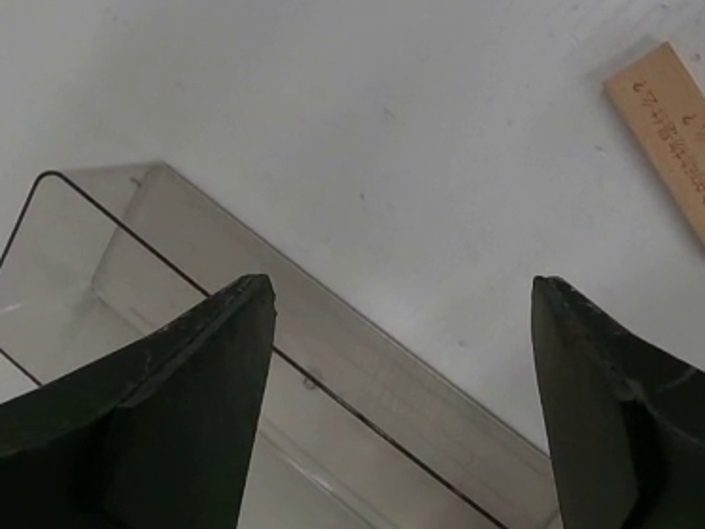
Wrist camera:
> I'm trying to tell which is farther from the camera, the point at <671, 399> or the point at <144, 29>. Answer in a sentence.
Checking the point at <671, 399> against the point at <144, 29>, the farther from the camera turns out to be the point at <144, 29>.
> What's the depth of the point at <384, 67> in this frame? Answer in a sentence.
In this image, the depth of the point at <384, 67> is roughly 10.8 inches.
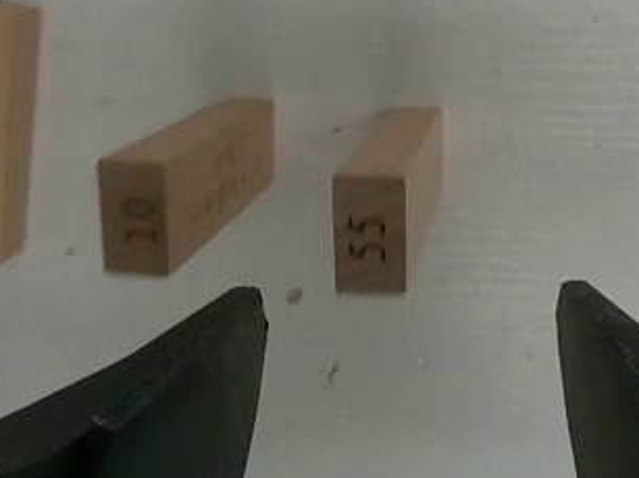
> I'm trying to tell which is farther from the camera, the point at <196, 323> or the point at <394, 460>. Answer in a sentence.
Checking the point at <196, 323> against the point at <394, 460>, the farther from the camera turns out to be the point at <394, 460>.
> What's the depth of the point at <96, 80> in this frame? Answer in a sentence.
In this image, the depth of the point at <96, 80> is roughly 9.5 inches.
